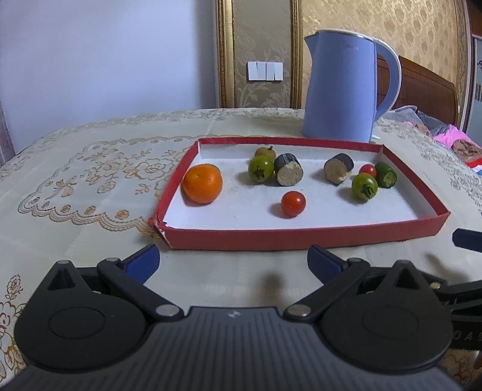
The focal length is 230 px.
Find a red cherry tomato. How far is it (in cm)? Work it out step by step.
Position in the image: (293, 201)
Edges: (284, 194), (302, 212)
Span in the image = √((302 − 284)² + (212 − 194)²) = 25 px
Physical span ≈ 2.6 cm
Distance = focal length × physical span ÷ span in the image = 230 × 2.6 ÷ 25 = 23.9 cm
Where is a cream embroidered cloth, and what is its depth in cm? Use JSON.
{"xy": [79, 196], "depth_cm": 27.5}
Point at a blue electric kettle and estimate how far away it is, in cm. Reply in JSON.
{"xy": [340, 107], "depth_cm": 35.6}
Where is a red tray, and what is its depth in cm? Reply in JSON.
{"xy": [246, 217], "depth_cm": 23.2}
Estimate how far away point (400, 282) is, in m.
0.070
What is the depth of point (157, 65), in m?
0.871
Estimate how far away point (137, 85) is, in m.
0.894
